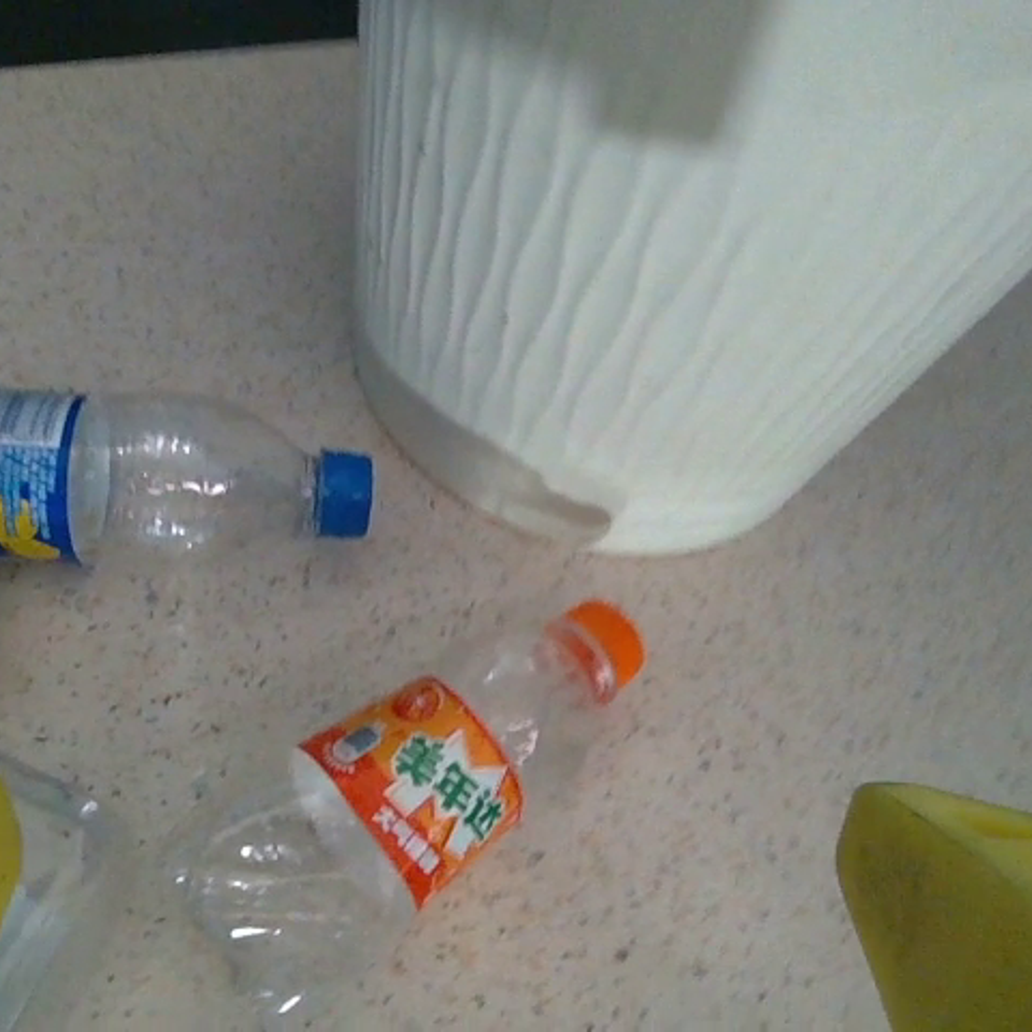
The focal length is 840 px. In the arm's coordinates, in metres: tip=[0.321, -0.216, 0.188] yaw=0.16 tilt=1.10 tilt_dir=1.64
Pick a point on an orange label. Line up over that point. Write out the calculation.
Orange label: pixel (420, 792)
Going straight down, the gripper lands at: (326, 994)
Error right in the image ≈ 0.018 m
Error up in the image ≈ 0.041 m
Image right, in the arm's axes = (cos(yaw), sin(yaw)) = (cos(0.16), sin(0.16)) = (0.987, 0.159)
Image up, in the arm's axes = (-sin(yaw), cos(yaw)) = (-0.159, 0.987)
Move = error right × image right + error up × image up = 0.018 × (0.987, 0.159) + 0.041 × (-0.159, 0.987) = (0.011, 0.043) m
Target = tip + move = (0.321, -0.216) + (0.011, 0.043) = (0.332, -0.173) m
Length of the move = √(0.011² + 0.043²) = 0.044 m
Lined up to begin with (within 0.02 m)? 0.044 ≥ 0.02, so no
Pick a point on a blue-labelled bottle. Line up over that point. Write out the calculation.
Blue-labelled bottle: pixel (50, 469)
Going straight down, the gripper lands at: (326, 994)
Error right in the image ≈ -0.097 m
Error up in the image ≈ 0.132 m
Image right, in the arm's axes = (cos(yaw), sin(yaw)) = (cos(0.16), sin(0.16)) = (0.987, 0.159)
Image up, in the arm's axes = (-sin(yaw), cos(yaw)) = (-0.159, 0.987)
Move = error right × image right + error up × image up = -0.097 × (0.987, 0.159) + 0.132 × (-0.159, 0.987) = (-0.117, 0.115) m
Target = tip + move = (0.321, -0.216) + (-0.117, 0.115) = (0.204, -0.101) m
Length of the move = √((-0.117)² + 0.115²) = 0.164 m
Lined up to begin with (within 0.02 m)? 0.164 ≥ 0.02, so no
